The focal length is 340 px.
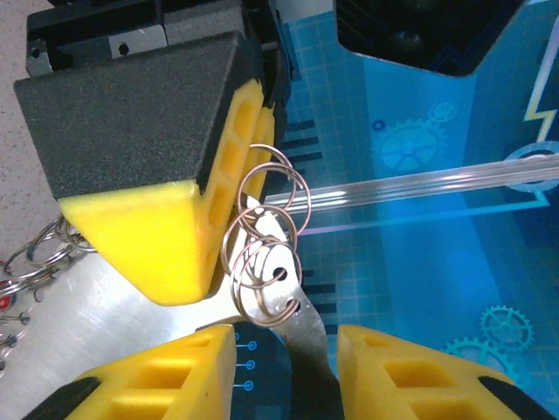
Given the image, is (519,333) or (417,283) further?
(417,283)

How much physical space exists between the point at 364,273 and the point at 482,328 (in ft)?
0.748

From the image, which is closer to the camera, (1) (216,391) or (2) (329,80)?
(1) (216,391)

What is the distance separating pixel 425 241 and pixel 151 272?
72.4cm

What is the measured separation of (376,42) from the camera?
0.339 ft

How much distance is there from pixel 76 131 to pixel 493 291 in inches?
28.38

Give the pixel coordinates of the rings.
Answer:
(259, 248)

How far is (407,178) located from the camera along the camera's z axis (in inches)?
31.20

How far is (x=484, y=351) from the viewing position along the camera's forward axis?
57.0cm

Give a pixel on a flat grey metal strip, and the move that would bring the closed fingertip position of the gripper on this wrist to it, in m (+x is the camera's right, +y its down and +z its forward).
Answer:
[300,337], offset (0.005, 0.003, 0.010)

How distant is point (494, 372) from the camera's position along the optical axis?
0.065 m

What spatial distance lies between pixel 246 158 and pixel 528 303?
69.0 cm

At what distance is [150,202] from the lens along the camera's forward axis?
2.86 inches

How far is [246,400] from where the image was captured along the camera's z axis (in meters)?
0.616

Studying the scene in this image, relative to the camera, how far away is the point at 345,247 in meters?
0.763

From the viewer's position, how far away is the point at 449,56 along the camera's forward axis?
0.321ft

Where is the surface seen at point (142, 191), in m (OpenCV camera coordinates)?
(-0.030, -0.005, 0.074)

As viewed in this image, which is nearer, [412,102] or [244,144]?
[244,144]

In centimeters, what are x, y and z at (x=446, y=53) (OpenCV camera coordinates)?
(4.8, -4.6, 9.7)
